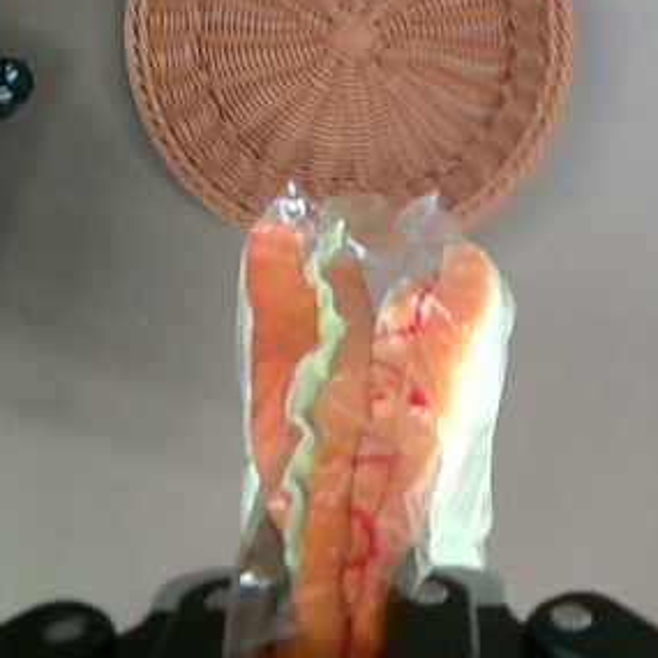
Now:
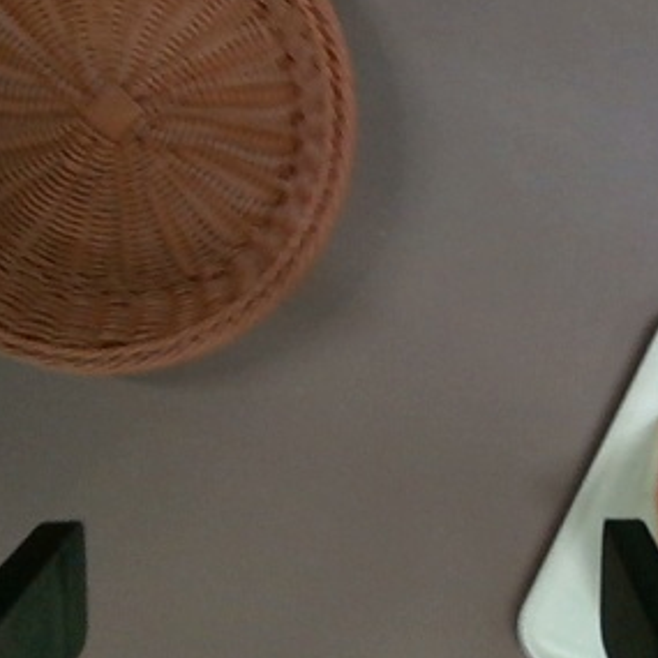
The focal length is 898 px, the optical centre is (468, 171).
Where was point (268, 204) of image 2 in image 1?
[490, 105]
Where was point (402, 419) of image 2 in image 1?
[610, 281]
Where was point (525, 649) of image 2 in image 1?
out of view
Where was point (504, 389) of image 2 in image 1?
out of view
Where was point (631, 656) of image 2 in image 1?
on the gripper
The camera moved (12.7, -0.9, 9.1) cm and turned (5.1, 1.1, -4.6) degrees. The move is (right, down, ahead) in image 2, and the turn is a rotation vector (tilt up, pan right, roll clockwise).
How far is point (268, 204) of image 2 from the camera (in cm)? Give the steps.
Same point in image 1: (490, 105)
Lens distortion: small
Without the rotation = (490, 105) rotated by (-5.1, -1.1, 4.6) degrees = (475, 186)
Parallax in x = 475 - 268 = 207 px
Pixels from centre = 475 - 468 = 7 px
Depth = (focal length × move right - pixels from centre × move ahead) / parallax = (898 × 12.7 - 7 × 9.1) / 207 = (11404.6 - 63.7) / 207 = 11340.9 / 207 = 54.8 cm
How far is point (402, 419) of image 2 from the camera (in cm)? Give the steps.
Same point in image 1: (610, 281)
Lens distortion: small
Without the rotation = (610, 281) rotated by (-5.1, -1.1, 4.6) degrees = (582, 373)
Parallax in x = 582 - 402 = 180 px
Pixels from centre = 582 - 468 = 114 px
Depth = (focal length × move right - pixels from centre × move ahead) / parallax = (898 × 12.7 - 114 × 9.1) / 180 = (11404.6 - 1037.4) / 180 = 10367.2 / 180 = 57.6 cm
